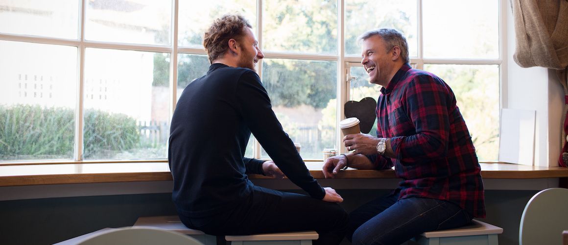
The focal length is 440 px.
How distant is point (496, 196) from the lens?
2.73 metres

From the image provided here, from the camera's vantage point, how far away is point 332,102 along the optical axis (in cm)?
302

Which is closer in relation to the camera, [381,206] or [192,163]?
[192,163]

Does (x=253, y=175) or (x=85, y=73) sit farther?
(x=85, y=73)

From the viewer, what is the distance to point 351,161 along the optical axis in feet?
7.39

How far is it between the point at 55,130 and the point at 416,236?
2.10 meters

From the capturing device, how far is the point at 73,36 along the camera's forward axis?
2.64 metres

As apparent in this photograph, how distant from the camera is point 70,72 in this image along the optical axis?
2639 millimetres

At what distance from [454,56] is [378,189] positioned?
1.16 m

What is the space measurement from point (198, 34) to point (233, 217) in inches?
59.6

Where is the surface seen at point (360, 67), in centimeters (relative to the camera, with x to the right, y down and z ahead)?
(52, -37, 301)

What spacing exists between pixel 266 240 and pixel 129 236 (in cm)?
98

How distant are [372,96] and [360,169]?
894 mm

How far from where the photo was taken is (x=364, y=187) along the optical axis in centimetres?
247

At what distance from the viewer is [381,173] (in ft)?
7.38

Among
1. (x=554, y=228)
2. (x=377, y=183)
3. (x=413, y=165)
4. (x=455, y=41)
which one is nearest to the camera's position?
(x=554, y=228)

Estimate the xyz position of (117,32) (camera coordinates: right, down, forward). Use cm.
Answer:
(-103, -56, 272)

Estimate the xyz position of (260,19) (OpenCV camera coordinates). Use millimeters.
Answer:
(-157, -682, 2904)

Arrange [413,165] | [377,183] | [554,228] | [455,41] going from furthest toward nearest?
1. [455,41]
2. [377,183]
3. [413,165]
4. [554,228]

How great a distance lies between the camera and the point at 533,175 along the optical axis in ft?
8.10

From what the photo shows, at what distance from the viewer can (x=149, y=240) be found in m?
0.85

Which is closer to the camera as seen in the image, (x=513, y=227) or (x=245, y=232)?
(x=245, y=232)

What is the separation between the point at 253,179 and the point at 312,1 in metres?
1.41
